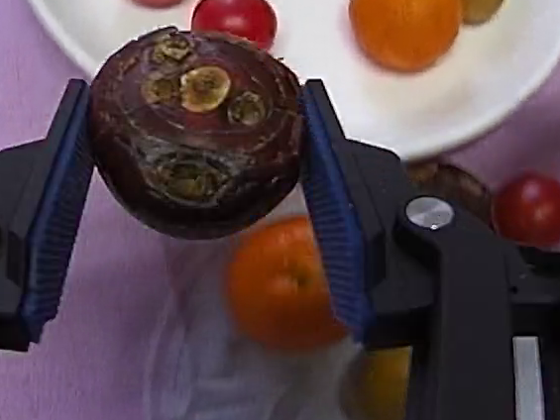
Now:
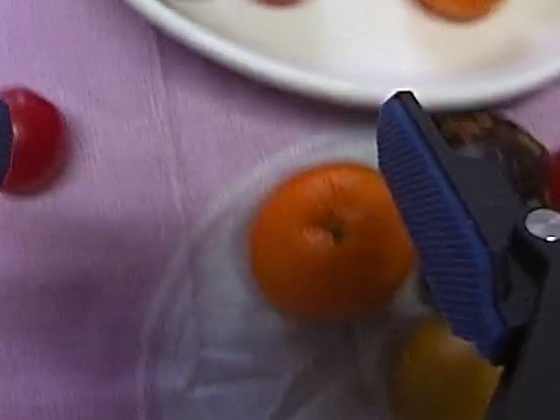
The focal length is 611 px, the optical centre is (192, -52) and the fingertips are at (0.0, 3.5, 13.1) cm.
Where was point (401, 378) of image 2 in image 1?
[369, 395]
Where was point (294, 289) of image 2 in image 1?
[268, 328]
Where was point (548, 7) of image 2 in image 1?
[492, 49]
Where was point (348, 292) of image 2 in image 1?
[312, 326]
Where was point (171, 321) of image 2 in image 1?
[169, 359]
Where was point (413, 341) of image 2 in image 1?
[375, 365]
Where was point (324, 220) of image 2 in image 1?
[289, 268]
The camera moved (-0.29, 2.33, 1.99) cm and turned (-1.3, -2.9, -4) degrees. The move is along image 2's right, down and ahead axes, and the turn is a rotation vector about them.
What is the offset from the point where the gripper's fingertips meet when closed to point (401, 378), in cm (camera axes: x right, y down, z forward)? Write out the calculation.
Match in image 1: (369, 395)
Lens distortion: too large to triangulate
Depth ≈ 11.8 cm
Right of the camera ≈ 5.2 cm
Down from the camera ≈ 10.8 cm
From the fingertips = (right, down, depth) - fingertips = (5.2, 10.8, 11.8) - (0.0, 3.5, 13.1) = (5.2, 7.3, -1.3) cm
Is that point where the fingertips would close? no
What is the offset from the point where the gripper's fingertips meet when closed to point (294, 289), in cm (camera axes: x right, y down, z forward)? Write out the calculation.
Match in image 1: (268, 328)
Lens distortion: too large to triangulate
Depth ≈ 13.0 cm
Right of the camera ≈ 2.5 cm
Down from the camera ≈ 8.3 cm
From the fingertips = (right, down, depth) - fingertips = (2.5, 8.3, 13.0) - (0.0, 3.5, 13.1) = (2.5, 4.8, -0.1) cm
Is that point where the fingertips would close? no
